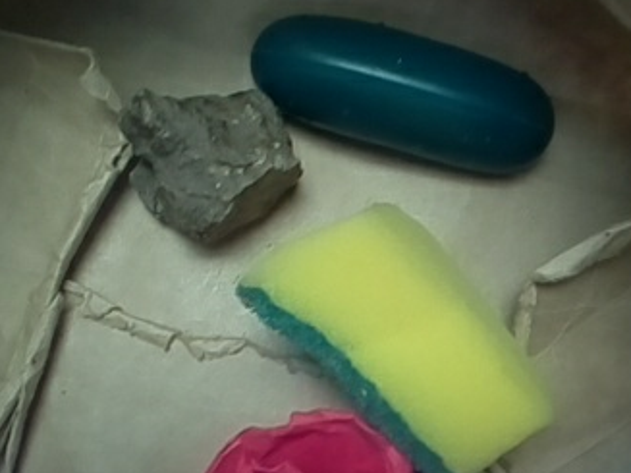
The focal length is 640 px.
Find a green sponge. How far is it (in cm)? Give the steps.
Pixel: (371, 298)
Endpoints: (304, 235), (514, 446)
Size in pixels = √((514 − 304)² + (446 − 235)²) = 298 px
Actual size ≈ 5.7 cm
Distance = focal length × actual size ÷ size in pixels = 640 × 5.7 ÷ 298 = 12.2 cm
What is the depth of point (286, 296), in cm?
11.7
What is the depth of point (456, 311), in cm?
12.1
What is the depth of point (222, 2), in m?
0.153
